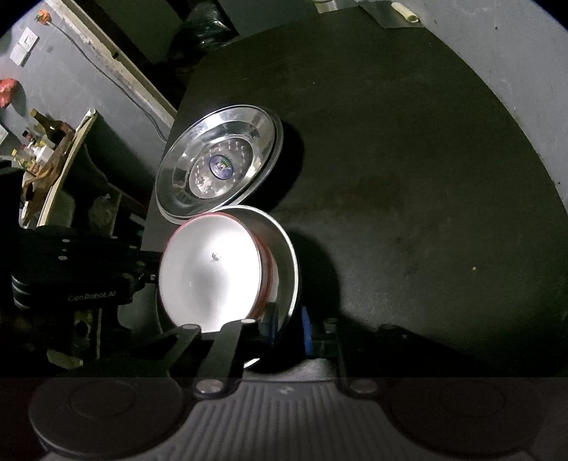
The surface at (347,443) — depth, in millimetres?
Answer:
around 38 mm
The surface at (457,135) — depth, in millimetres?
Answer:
around 210 mm
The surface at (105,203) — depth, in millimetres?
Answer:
around 1038 mm
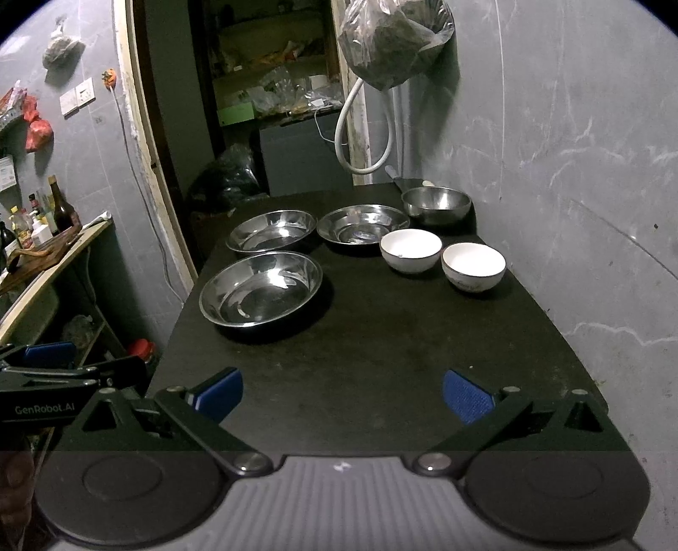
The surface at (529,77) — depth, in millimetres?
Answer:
around 260 mm
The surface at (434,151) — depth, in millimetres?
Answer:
around 639 mm
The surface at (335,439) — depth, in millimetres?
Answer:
around 254 mm
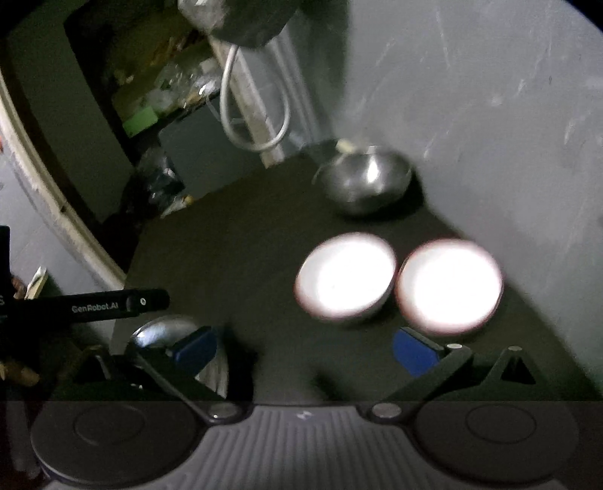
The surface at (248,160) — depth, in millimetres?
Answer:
around 1146 mm
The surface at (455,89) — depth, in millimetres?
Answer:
around 178 mm
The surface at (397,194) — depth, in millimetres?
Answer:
around 298 mm
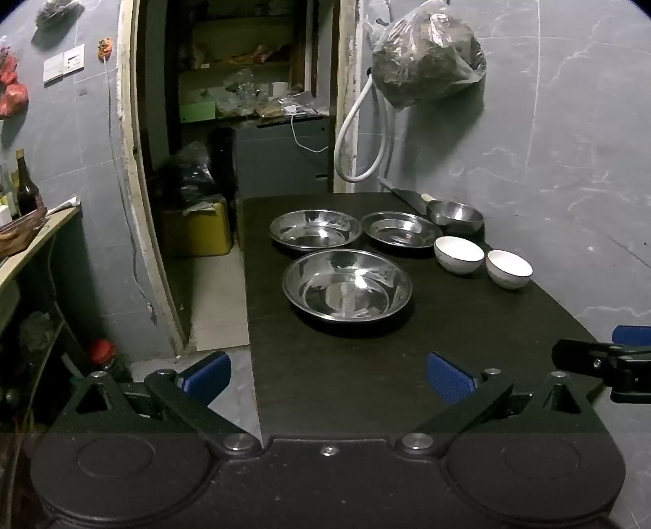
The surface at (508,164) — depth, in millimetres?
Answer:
around 493 mm
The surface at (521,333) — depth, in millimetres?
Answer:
around 356 mm
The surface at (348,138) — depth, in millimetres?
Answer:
around 966 mm
